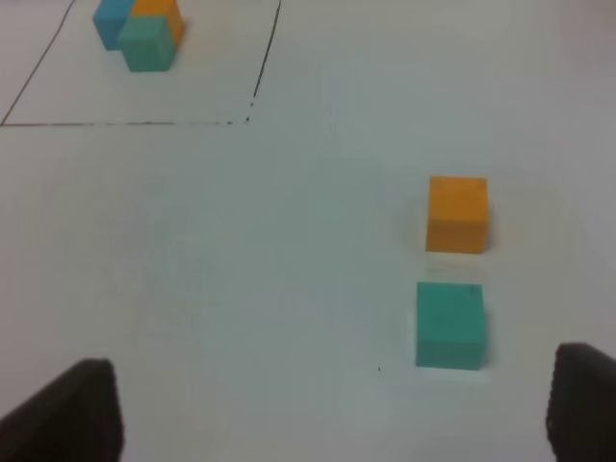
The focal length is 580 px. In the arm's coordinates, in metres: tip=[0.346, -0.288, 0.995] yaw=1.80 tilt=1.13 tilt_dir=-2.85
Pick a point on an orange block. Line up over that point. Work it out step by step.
Orange block: pixel (458, 216)
Going straight down, the gripper lands: below the image
Offset right in the image ≈ 0.086 m
Offset up in the image ≈ 0.219 m
Image right, in the arm's axes = (cos(yaw), sin(yaw)) = (cos(1.80), sin(1.80)) = (-0.227, 0.974)
Image up, in the arm's axes = (-sin(yaw), cos(yaw)) = (-0.974, -0.227)
Move = offset right * image right + offset up * image up = 0.086 * (-0.227, 0.974) + 0.219 * (-0.974, -0.227) = (-0.233, 0.034) m
New position = tip + move = (0.346, -0.288) + (-0.233, 0.034) = (0.113, -0.254) m
Length of the move = sqrt((-0.233)^2 + 0.034^2) = 0.235 m
Lined up to begin with (within 0.02 m)? 0.235 >= 0.02, so no
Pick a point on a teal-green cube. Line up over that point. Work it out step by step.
Teal-green cube: pixel (452, 329)
Going straight down, the gripper lands: below the image
Offset right in the image ≈ 0.067 m
Offset up in the image ≈ 0.133 m
Image right, in the arm's axes = (cos(yaw), sin(yaw)) = (cos(1.80), sin(1.80)) = (-0.227, 0.974)
Image up, in the arm's axes = (-sin(yaw), cos(yaw)) = (-0.974, -0.227)
Move = offset right * image right + offset up * image up = 0.067 * (-0.227, 0.974) + 0.133 * (-0.974, -0.227) = (-0.145, 0.035) m
New position = tip + move = (0.346, -0.288) + (-0.145, 0.035) = (0.201, -0.253) m
Length of the move = sqrt((-0.145)^2 + 0.035^2) = 0.149 m
Lined up to begin with (within 0.02 m)? 0.149 >= 0.02, so no
